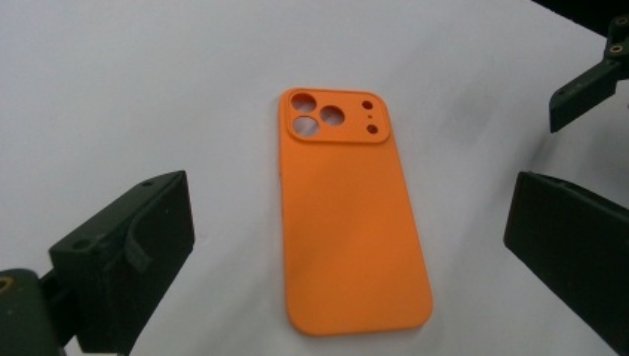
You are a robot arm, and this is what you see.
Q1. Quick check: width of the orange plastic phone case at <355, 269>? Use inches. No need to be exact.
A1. 3 inches.

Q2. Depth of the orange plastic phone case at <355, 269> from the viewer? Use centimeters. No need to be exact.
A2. 16 centimeters.

